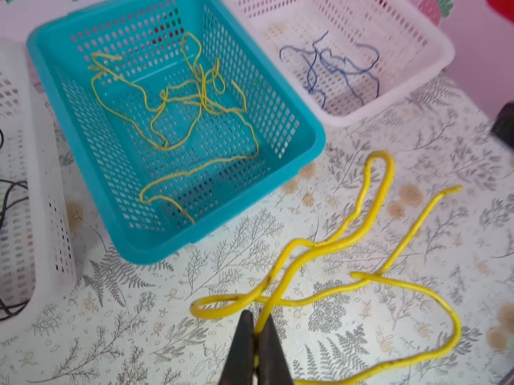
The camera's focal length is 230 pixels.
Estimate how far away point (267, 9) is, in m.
0.47
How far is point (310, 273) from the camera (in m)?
0.33
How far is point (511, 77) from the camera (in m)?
0.43
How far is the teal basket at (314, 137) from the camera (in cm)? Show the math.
Physical span ≈ 25.9 cm
Edge pixels: (74, 156), (270, 60)
Span in the image = √((270 - 74)² + (156 - 60)²) = 218 px
Distance = focal length · physical span / span in the image = 230 · 25.9 / 218 = 27.3 cm
